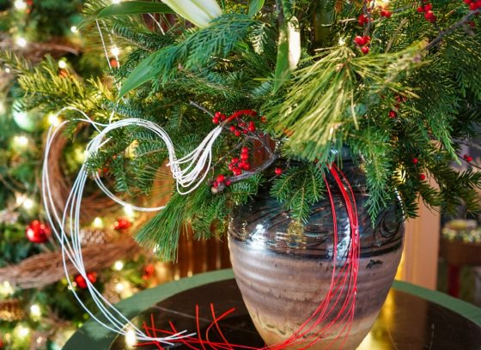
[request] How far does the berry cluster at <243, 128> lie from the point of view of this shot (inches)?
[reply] 40.2 inches.
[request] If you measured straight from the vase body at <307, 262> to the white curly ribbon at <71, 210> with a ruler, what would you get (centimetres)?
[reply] 37.6 centimetres.
